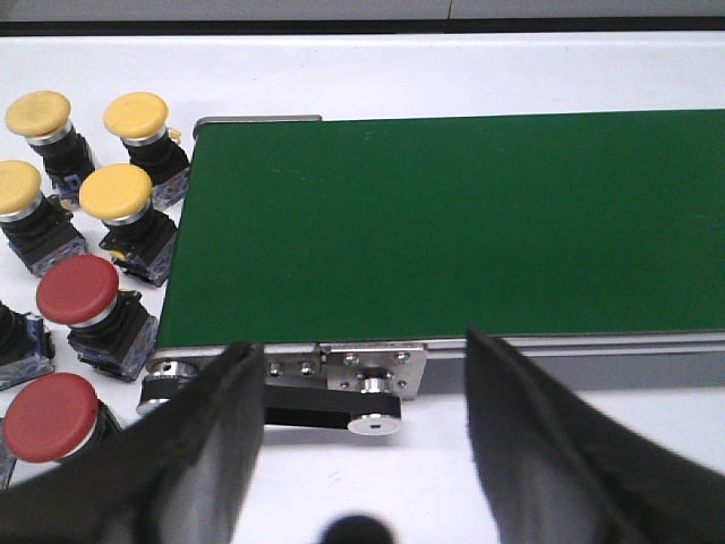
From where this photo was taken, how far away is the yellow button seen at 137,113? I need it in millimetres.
345 mm

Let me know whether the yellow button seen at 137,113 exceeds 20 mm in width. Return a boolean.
True

